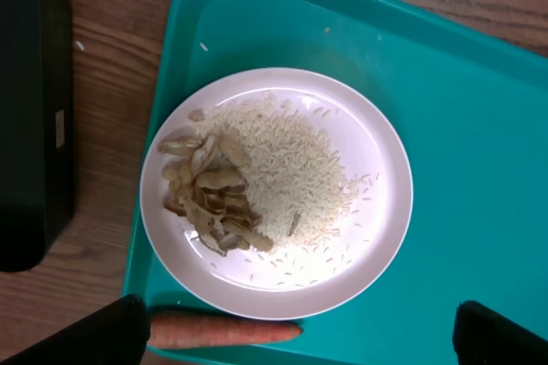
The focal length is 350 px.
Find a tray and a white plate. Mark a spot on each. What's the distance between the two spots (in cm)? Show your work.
Tray: pixel (519, 131), depth ≈ 25.3 cm
White plate: pixel (239, 284), depth ≈ 27.5 cm
Offset in the image plane ≈ 24.2 cm
Depth offset = 27.5 - 25.3 = 2.2 cm
Straight-line distance = sqrt(offset in the image plane^2 + depth offset^2) = sqrt(24.2^2 + 2.2^2) = 24.3 cm
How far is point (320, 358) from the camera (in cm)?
31.5
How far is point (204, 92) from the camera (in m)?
0.21
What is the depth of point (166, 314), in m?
0.27
